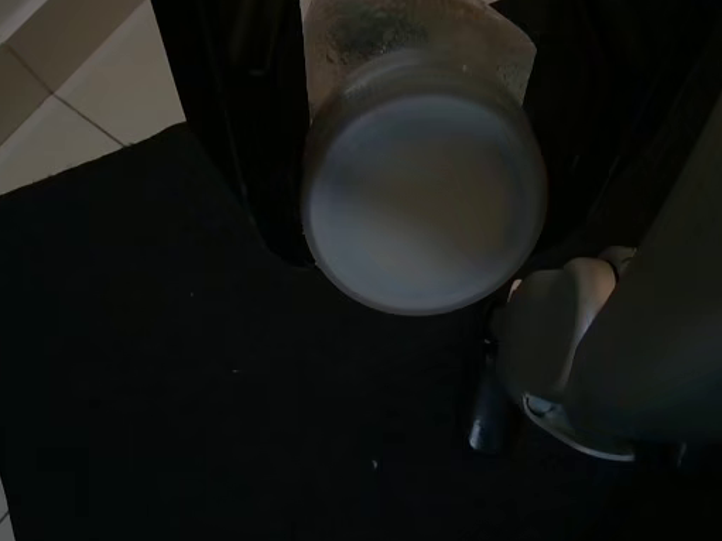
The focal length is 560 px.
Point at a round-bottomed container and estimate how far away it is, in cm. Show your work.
Location: (421, 188)
Opposite edges: (305, 145), (537, 145)
Size in pixels = 537 - 305 = 232 px
Physical size ~ 3.2 cm
Distance = focal length * physical size / size in pixels = 560 * 3.2 / 232 = 7.7 cm
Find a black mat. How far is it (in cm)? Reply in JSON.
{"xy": [191, 441], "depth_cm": 55.2}
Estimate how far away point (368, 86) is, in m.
0.07
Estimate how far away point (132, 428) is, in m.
0.56
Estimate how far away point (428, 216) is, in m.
0.08
